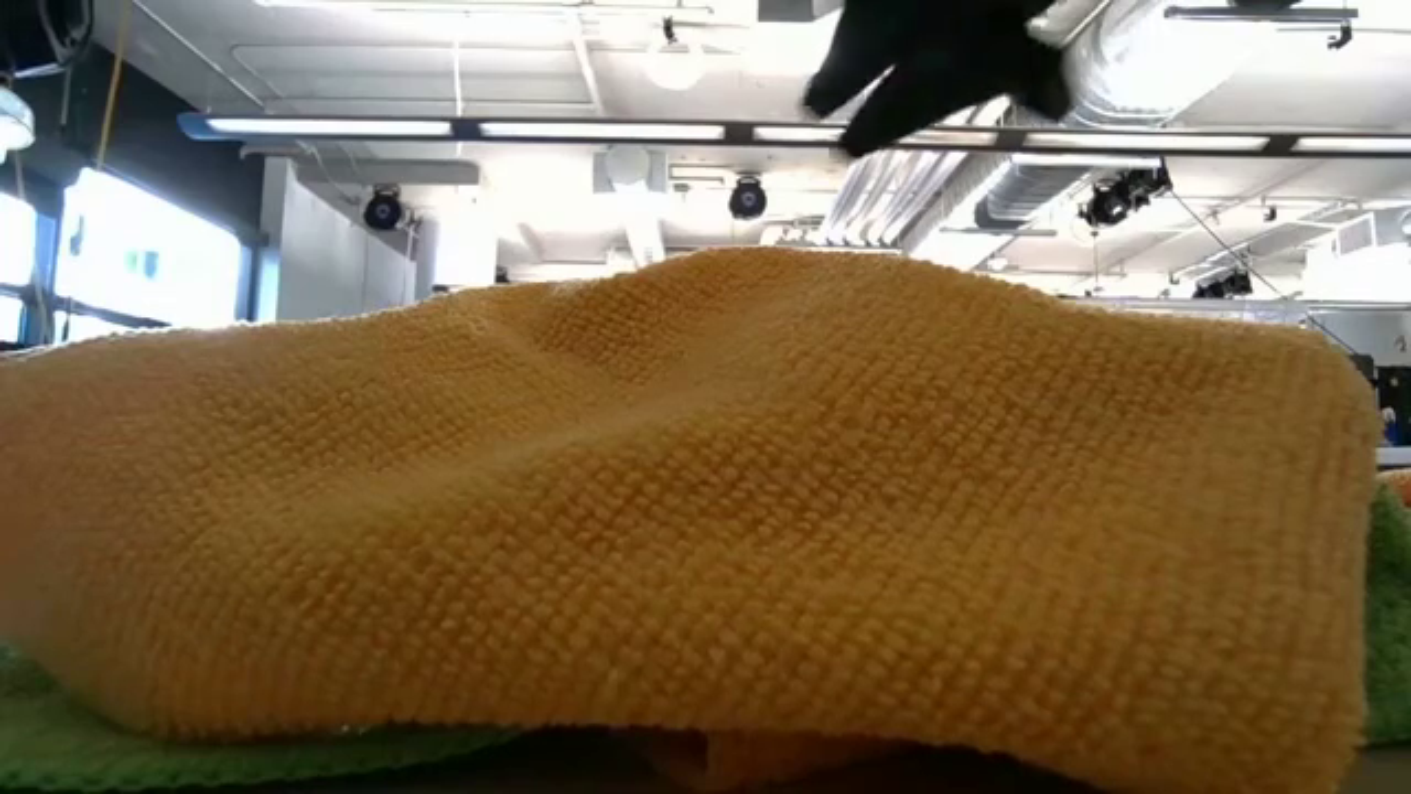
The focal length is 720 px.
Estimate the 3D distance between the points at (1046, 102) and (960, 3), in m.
0.089
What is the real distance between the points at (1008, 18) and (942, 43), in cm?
2.6
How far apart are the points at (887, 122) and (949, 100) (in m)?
0.025
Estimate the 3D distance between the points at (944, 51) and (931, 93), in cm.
2.1
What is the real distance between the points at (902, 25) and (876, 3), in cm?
2.0
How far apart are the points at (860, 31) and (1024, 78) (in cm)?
11.9
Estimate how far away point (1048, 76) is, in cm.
31.1
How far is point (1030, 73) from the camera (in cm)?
33.5
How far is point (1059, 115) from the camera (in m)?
0.331
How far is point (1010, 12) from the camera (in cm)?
28.9
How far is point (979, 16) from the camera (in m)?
0.298
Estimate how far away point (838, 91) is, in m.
0.275
